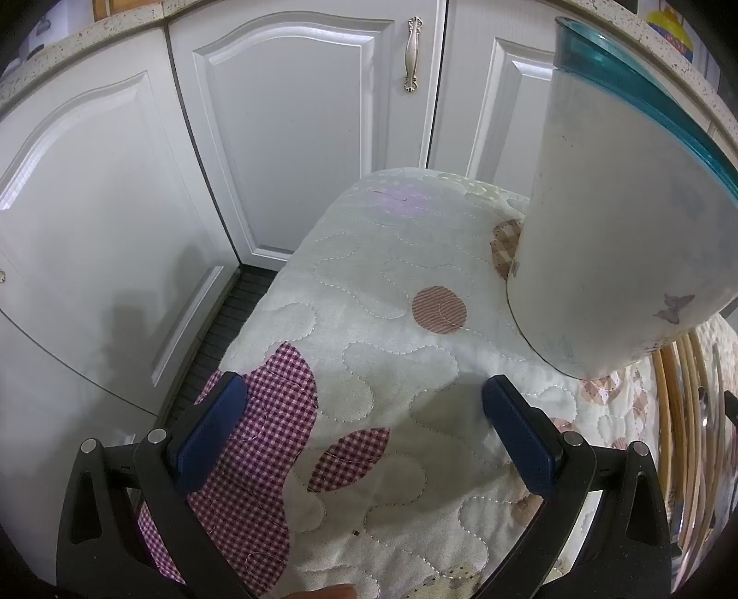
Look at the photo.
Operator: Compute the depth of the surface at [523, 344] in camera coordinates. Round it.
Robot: Depth: 0.12 metres.
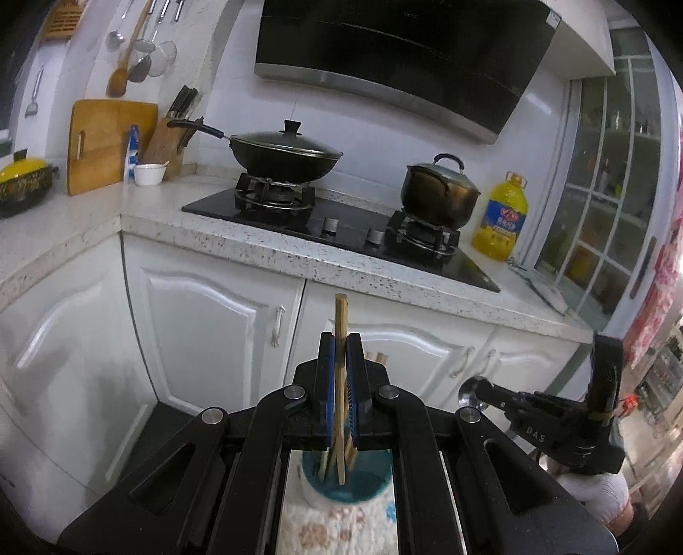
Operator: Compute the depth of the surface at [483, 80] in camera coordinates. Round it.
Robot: Depth: 0.57 metres.
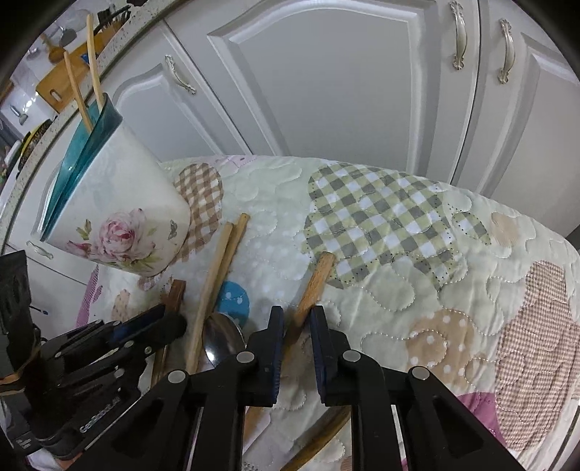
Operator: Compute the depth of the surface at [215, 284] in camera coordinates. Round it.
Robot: Depth: 0.15 metres.
